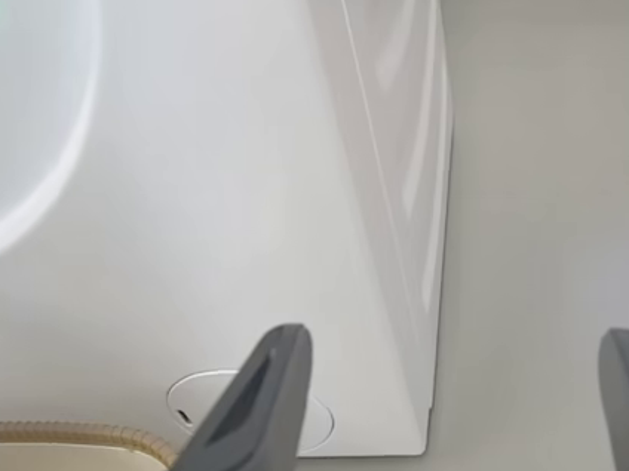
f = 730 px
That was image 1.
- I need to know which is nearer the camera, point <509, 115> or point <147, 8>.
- Point <147, 8>.
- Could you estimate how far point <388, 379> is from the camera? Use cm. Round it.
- 42 cm.
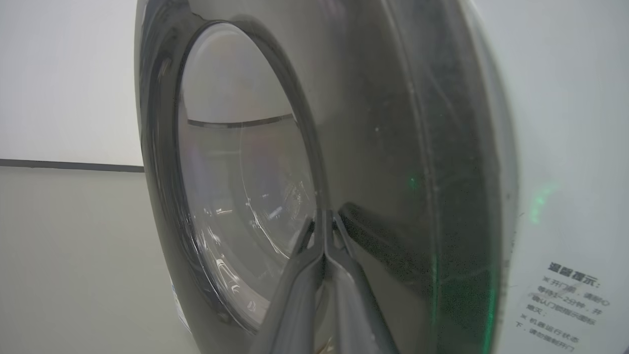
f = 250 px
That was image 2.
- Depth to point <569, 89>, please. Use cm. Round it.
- 9 cm.
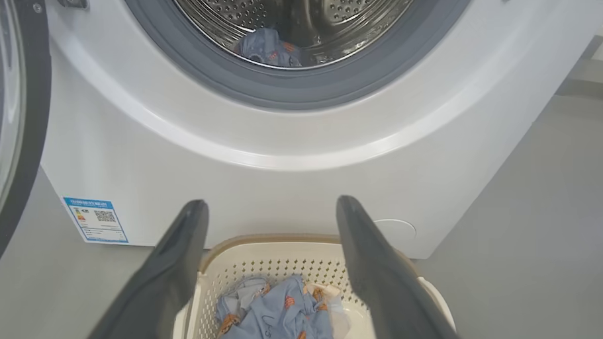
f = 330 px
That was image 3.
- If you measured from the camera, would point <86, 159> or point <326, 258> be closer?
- Point <86, 159>.
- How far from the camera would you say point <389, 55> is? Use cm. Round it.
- 32 cm.
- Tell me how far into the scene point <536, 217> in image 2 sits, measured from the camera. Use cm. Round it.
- 11 cm.
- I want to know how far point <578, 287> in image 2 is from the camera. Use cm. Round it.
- 10 cm.
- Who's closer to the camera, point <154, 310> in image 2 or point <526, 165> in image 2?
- Point <526, 165> in image 2.
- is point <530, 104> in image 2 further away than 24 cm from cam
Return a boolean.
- False
